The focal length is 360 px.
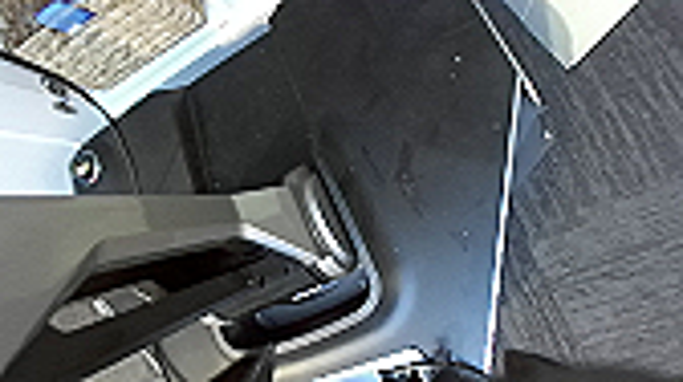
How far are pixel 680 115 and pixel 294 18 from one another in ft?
2.04

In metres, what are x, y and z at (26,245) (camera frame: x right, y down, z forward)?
(-0.116, 0.020, 0.134)

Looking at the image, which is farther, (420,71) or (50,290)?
(420,71)

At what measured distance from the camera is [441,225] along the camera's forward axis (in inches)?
14.95

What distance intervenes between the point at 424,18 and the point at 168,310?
398 mm

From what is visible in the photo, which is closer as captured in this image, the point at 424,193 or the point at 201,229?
the point at 201,229

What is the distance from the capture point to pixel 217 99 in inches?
21.86

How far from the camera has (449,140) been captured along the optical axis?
386 millimetres

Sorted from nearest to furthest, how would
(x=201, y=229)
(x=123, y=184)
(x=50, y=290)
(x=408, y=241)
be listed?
(x=50, y=290)
(x=201, y=229)
(x=408, y=241)
(x=123, y=184)

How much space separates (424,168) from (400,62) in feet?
0.42

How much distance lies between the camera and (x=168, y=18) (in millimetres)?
665

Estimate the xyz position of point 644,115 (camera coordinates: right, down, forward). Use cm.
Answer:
(50.8, -12.8, 57.3)

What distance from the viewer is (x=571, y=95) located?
0.60 meters

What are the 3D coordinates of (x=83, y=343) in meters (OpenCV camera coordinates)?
(-0.103, 0.062, 0.147)

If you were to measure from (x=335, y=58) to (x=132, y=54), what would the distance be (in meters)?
0.50

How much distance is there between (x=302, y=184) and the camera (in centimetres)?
35.6

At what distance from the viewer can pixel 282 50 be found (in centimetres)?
47.6

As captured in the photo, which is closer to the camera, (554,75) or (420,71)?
(420,71)

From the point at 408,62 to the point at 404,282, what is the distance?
0.820ft

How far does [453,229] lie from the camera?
1.230ft

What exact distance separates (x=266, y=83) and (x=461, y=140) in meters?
0.29

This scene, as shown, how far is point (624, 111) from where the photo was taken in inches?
22.89

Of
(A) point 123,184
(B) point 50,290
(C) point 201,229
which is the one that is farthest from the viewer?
(A) point 123,184
